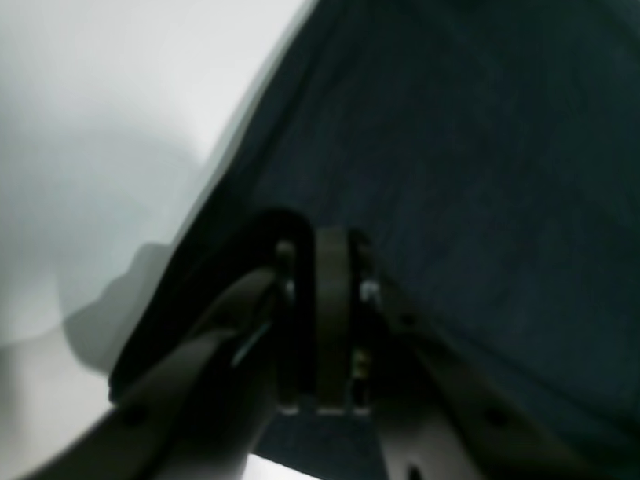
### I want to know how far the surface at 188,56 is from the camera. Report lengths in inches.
~6.4 in.

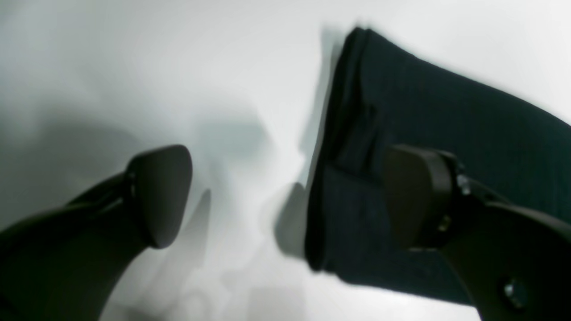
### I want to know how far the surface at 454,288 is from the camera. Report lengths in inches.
~7.8 in.

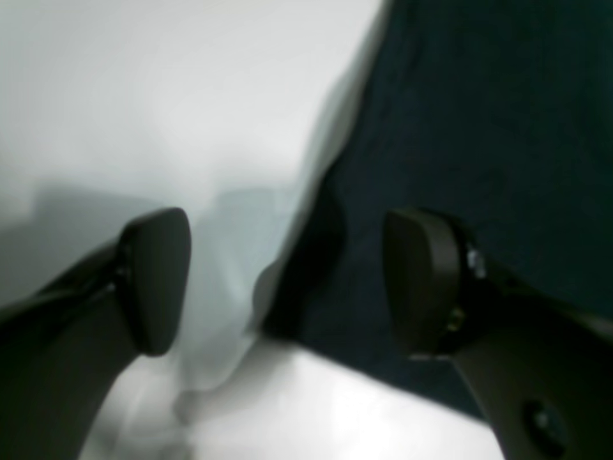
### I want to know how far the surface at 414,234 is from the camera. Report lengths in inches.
~3.3 in.

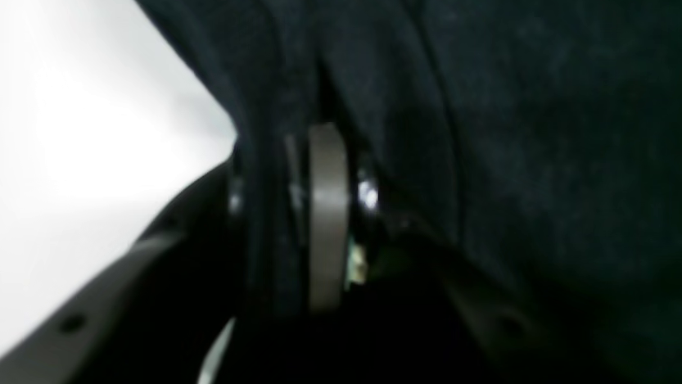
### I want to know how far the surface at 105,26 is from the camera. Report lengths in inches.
~5.0 in.

